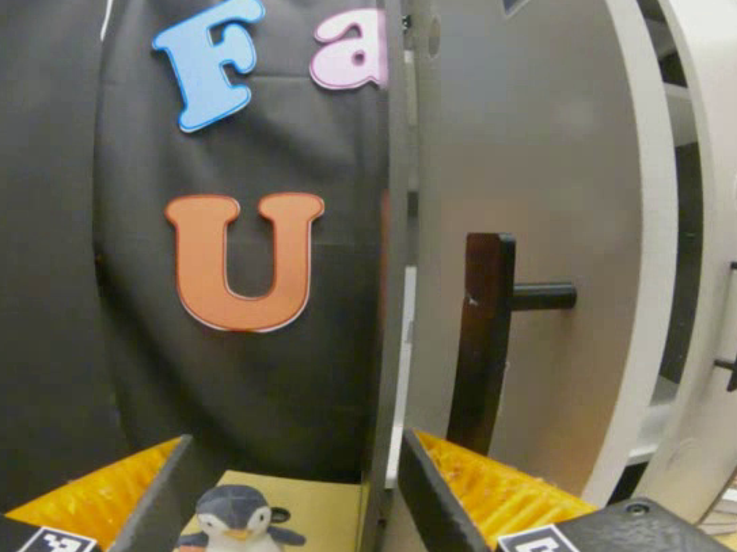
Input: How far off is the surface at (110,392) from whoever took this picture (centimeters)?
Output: 78.5
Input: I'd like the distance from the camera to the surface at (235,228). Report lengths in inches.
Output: 33.9
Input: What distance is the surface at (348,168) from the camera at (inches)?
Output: 33.6
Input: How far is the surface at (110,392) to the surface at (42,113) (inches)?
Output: 26.3
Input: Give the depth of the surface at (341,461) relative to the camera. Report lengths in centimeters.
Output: 95.1
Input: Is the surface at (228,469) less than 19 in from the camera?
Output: no
